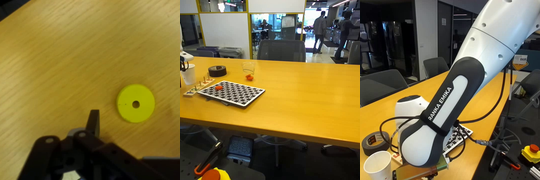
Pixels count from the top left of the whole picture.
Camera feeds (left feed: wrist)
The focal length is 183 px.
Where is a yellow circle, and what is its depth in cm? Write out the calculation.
Pixel: (135, 113)
Opposite edges: (116, 106), (155, 100)
Apparent span = √((155 - 116)² + (106 - 100)²) = 39 px
Actual span ≈ 3.7 cm
Depth = focal length × actual span / apparent span = 183 × 3.7 / 39 = 17.4 cm
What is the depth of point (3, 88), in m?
0.174
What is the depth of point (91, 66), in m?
0.176
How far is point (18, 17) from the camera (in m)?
0.167
